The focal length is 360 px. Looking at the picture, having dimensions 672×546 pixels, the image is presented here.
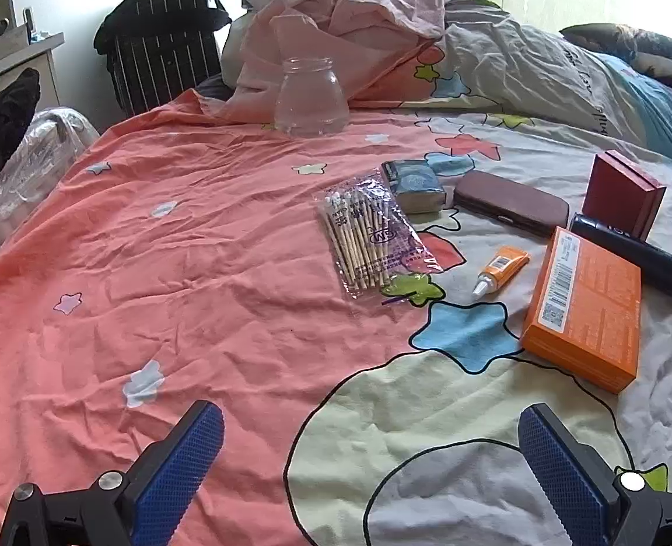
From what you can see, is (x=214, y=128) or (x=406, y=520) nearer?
(x=406, y=520)

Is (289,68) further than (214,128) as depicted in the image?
No

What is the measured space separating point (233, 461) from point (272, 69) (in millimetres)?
526

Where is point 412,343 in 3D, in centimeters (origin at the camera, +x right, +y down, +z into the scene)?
(4.4, 4.1, 20.3)

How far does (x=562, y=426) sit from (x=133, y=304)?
0.900 ft

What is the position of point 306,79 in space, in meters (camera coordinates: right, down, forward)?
(-0.041, -0.240, 0.397)

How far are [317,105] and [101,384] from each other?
0.39 m

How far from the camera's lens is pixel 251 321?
224 millimetres

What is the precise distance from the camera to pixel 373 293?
232 millimetres

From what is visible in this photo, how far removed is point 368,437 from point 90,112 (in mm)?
995

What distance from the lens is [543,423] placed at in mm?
85

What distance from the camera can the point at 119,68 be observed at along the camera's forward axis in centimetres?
71.5

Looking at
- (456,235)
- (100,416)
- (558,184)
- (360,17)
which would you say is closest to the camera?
(100,416)

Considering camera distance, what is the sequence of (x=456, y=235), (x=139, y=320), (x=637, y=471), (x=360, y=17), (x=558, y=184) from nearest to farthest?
(x=637, y=471) → (x=139, y=320) → (x=456, y=235) → (x=558, y=184) → (x=360, y=17)

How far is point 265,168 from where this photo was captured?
1.213ft

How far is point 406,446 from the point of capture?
0.16m

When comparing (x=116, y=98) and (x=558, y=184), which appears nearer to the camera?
(x=558, y=184)

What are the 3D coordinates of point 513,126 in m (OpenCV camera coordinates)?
(0.253, -0.222, 0.451)

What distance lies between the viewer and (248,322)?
22.3cm

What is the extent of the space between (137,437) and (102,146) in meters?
0.46

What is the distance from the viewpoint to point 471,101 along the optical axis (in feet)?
1.57

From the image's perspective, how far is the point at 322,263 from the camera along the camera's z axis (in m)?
0.25

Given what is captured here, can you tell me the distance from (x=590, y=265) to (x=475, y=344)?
101mm
